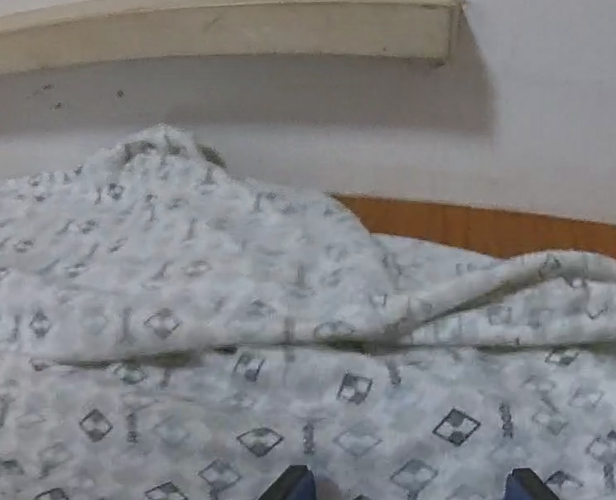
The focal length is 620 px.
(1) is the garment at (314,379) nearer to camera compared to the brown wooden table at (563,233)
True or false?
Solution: true
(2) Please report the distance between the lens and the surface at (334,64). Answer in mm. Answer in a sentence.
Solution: Looking through the camera, the surface at (334,64) is about 323 mm away.
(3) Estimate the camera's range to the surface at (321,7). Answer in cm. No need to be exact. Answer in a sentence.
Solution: The estimated depth of the surface at (321,7) from the camera is 27 cm.
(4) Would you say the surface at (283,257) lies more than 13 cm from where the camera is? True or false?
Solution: true
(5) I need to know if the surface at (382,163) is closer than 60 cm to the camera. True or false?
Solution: true
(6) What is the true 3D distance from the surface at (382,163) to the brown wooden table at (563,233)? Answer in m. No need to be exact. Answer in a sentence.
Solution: Going straight from the surface at (382,163) to the brown wooden table at (563,233) covers 0.11 m.
